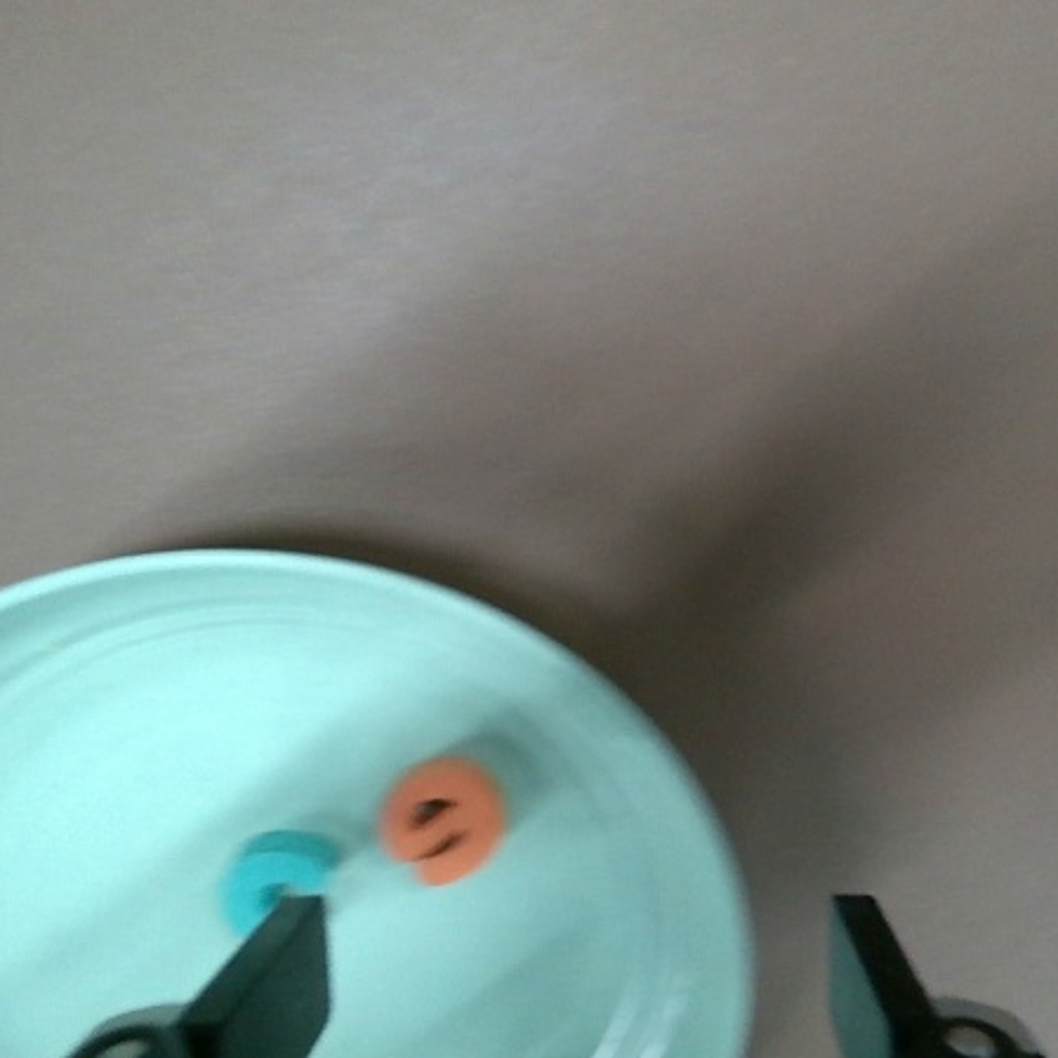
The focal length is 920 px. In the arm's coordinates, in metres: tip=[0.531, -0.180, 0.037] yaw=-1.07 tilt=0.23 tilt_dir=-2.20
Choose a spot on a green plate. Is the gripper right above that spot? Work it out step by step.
Green plate: pixel (95, 729)
Spot straight below the gripper: (575, 823)
Error right in the image ≈ -0.095 m
Error up in the image ≈ 0.027 m
Image right, in the arm's axes = (cos(yaw), sin(yaw)) = (cos(-1.07), sin(-1.07)) = (0.480, -0.877)
Image up, in the arm's axes = (-sin(yaw), cos(yaw)) = (0.877, 0.480)
Move = error right × image right + error up × image up = -0.095 × (0.480, -0.877) + 0.027 × (0.877, 0.480) = (-0.022, 0.096) m
New position = tip + move = (0.531, -0.180) + (-0.022, 0.096) = (0.509, -0.084) m
Distance to move = √((-0.022)² + 0.096²) = 0.098 m
Lined up (within 0.02 m)? 0.098 ≥ 0.02, so no
